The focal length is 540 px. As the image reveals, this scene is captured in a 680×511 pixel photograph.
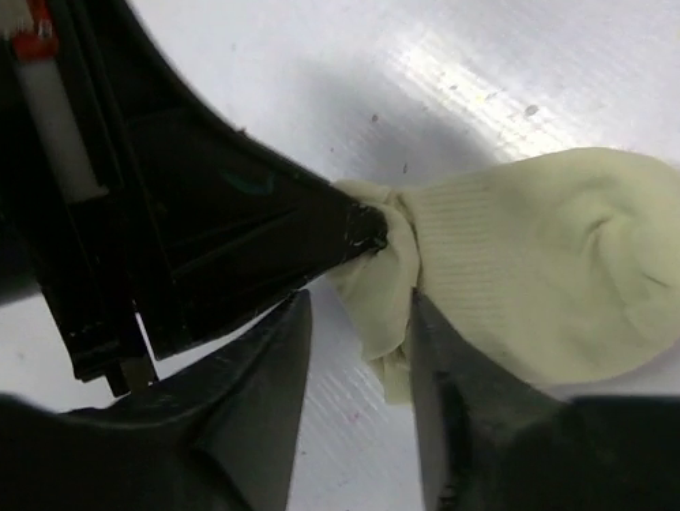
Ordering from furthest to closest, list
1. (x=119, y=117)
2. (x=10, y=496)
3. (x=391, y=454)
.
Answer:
(x=391, y=454) > (x=119, y=117) > (x=10, y=496)

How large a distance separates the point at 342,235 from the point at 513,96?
3.28 inches

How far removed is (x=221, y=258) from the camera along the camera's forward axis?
15.5 centimetres

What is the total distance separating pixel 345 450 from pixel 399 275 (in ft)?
0.26

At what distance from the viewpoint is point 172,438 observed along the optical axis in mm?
58

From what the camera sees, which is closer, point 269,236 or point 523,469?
point 523,469

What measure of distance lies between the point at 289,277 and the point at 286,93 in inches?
4.27

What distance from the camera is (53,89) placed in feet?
0.36

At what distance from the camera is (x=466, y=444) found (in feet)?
0.20

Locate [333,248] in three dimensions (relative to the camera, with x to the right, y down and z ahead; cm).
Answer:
(-0.2, -0.2, 17.8)

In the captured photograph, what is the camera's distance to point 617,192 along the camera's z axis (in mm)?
157

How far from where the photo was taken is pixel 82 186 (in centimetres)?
11.7

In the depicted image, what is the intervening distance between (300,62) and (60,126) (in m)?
0.15

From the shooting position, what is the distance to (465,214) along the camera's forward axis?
186mm

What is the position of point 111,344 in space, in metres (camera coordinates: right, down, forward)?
(-0.052, 0.020, 0.127)

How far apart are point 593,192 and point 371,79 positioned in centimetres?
10.5

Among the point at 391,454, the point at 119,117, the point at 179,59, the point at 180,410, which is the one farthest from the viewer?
the point at 179,59

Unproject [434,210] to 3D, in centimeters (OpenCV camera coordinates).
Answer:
(3.4, -1.6, 19.1)

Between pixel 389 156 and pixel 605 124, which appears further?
pixel 389 156

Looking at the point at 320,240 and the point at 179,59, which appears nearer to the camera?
the point at 320,240

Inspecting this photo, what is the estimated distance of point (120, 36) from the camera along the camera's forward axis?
4.74 inches

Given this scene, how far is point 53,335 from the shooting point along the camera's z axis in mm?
310

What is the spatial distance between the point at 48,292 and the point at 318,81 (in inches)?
6.04
